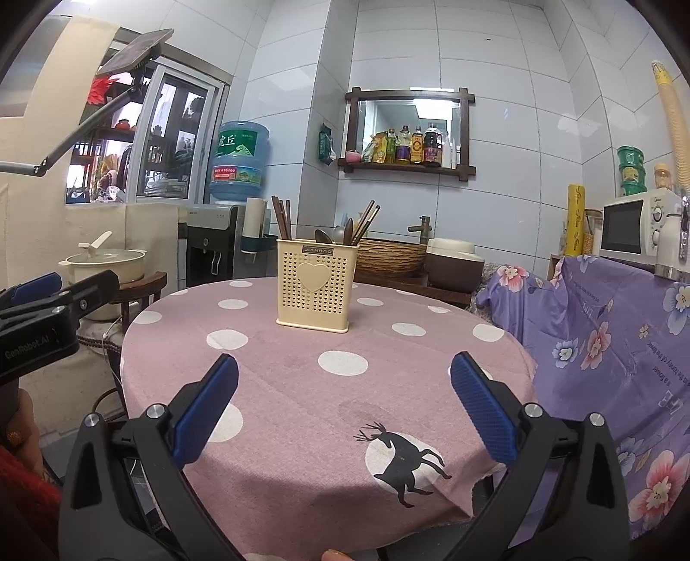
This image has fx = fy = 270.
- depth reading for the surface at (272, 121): 118.7 cm
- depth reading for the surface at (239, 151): 102.6 cm
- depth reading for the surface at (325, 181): 139.1 cm
